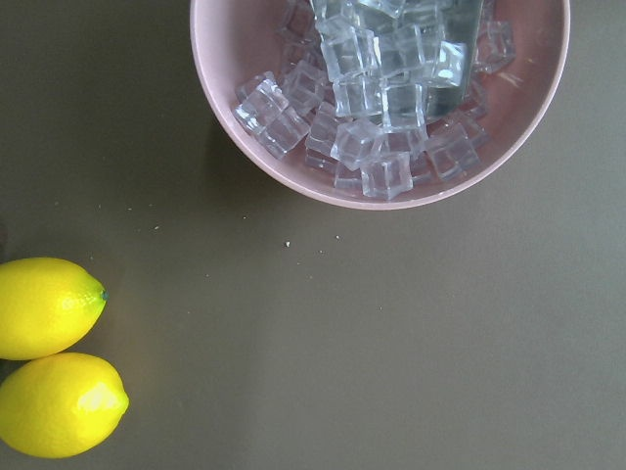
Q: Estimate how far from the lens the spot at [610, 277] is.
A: The spot at [610, 277] sits about 33.6 cm away.
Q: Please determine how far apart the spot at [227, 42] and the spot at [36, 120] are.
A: It's about 17.1 cm.
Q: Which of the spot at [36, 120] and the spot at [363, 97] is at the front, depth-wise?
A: I'd say the spot at [363, 97].
